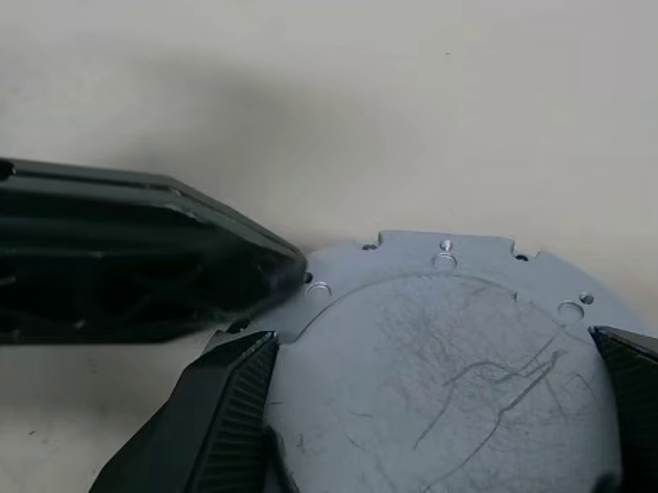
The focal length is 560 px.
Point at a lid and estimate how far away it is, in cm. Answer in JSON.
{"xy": [48, 253], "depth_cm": 8.3}
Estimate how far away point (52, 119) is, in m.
0.172
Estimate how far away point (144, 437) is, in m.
0.065
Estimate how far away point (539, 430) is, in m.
0.085
